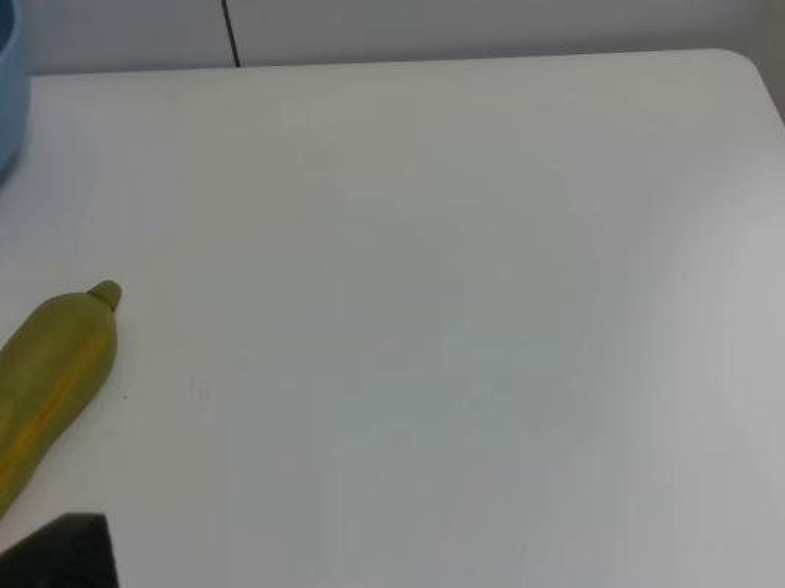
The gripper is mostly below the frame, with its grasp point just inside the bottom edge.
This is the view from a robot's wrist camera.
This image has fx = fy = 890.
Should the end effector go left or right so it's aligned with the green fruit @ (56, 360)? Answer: Confirmed: left.
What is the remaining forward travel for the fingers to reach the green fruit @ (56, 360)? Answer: Something like 0.328 meters.
